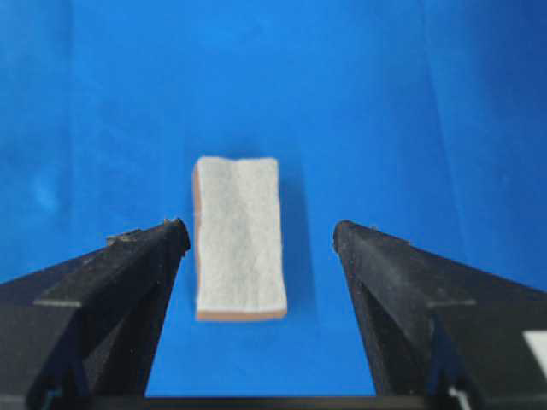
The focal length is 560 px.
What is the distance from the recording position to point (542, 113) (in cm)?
46.5

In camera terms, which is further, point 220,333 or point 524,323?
point 220,333

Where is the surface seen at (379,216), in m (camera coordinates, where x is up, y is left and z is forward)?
(-0.003, -0.081, 0.412)

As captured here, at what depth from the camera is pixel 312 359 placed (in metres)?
0.368

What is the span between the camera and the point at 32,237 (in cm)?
37.3

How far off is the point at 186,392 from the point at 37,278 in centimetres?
27.7

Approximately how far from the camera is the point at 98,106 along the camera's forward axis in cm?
41.3

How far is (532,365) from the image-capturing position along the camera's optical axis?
0.222 feet

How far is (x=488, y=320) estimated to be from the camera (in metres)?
0.078

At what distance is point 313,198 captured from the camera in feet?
1.346

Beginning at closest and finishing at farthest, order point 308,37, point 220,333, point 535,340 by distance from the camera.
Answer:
1. point 535,340
2. point 220,333
3. point 308,37

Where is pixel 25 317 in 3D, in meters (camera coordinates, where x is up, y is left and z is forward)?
(-0.015, 0.035, 0.078)

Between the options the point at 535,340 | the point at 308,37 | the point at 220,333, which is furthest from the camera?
the point at 308,37

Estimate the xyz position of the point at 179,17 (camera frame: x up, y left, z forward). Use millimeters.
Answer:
(159, 73, 451)

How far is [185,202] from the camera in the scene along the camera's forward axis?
1.297ft

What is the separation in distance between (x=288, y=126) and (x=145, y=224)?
0.434ft

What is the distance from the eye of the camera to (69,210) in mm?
383

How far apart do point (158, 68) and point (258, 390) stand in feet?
0.825

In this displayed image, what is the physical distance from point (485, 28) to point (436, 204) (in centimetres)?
18.2

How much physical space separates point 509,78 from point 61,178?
372mm

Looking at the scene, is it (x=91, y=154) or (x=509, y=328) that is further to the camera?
(x=91, y=154)

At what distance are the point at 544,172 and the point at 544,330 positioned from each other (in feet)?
1.360
